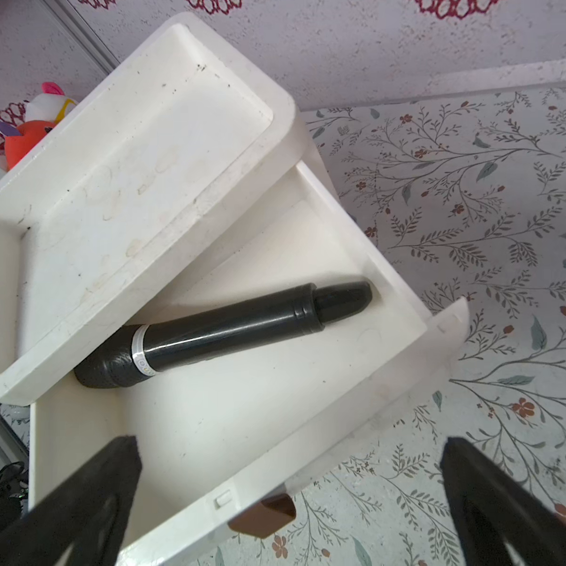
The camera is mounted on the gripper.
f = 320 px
Operator: Does the bottom drawer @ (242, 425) lie left or right of the jaws? Tell me briefly.
Robot: My answer: left.
Operator: Along the gripper's pointing direction, would the bottom drawer lie beyond a 70 millimetres advance? (yes/no)
Robot: yes
